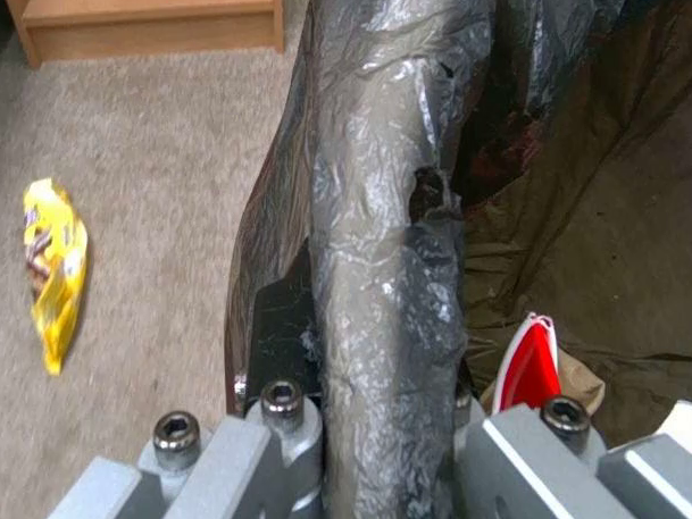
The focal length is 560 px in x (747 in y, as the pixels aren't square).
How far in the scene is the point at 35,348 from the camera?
22.73 inches

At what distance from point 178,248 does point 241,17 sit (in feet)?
1.030

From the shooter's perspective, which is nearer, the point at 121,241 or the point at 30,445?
the point at 30,445

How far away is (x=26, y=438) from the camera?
1.731 feet

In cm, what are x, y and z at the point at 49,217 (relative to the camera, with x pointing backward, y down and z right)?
(-63.3, -3.7, -35.4)

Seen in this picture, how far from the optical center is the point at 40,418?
1.767 feet

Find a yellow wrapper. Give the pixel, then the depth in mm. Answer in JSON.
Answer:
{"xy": [56, 267], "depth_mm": 593}

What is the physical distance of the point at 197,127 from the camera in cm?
75.4

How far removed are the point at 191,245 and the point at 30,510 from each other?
26.6cm

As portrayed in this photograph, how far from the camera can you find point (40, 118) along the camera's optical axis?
75.1 cm

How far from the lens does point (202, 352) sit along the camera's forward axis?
0.584m

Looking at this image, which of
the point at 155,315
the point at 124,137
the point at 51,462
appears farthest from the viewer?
the point at 124,137

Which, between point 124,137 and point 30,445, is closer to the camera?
point 30,445

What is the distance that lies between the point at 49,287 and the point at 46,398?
0.085 meters

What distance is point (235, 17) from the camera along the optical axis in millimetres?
814

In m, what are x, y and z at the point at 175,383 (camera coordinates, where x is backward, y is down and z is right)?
(-0.565, 0.096, -0.176)

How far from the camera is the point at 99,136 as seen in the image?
73.7 centimetres

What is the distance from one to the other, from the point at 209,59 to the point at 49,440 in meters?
0.479
